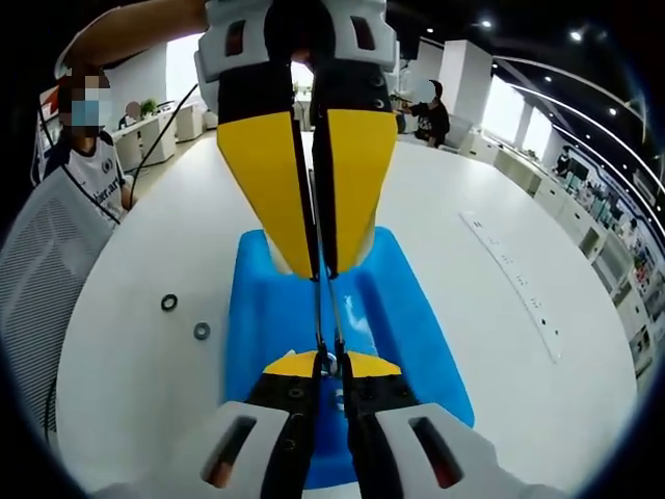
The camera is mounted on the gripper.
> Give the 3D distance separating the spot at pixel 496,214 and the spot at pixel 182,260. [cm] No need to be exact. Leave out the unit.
54
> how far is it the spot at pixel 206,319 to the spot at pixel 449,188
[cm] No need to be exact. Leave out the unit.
48
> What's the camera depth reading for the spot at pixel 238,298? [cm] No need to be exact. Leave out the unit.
13
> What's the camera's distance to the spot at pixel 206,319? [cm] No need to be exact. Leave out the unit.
15
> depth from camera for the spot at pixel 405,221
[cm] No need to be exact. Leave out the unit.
29
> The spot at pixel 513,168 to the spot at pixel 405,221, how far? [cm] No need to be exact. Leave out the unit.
318
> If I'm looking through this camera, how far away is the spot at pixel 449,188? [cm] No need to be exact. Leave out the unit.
41
